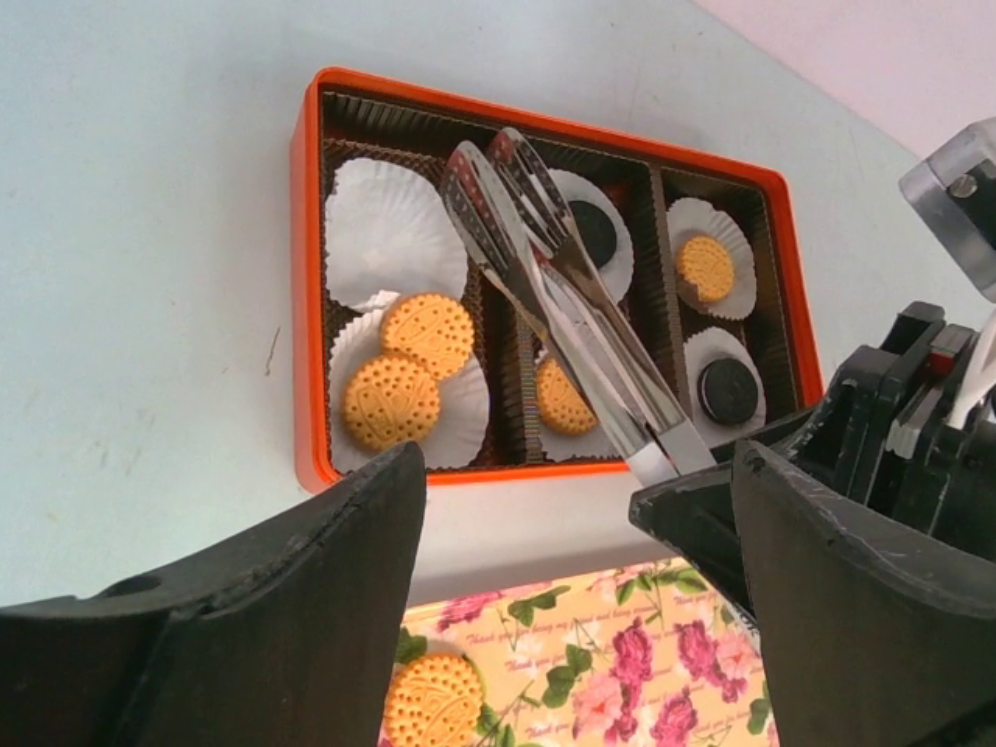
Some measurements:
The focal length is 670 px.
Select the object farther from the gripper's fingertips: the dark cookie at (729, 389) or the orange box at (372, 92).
the dark cookie
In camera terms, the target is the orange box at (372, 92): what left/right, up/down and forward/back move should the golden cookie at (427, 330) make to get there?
2.7 centimeters to the left / 12.3 centimeters up / 0.9 centimeters back
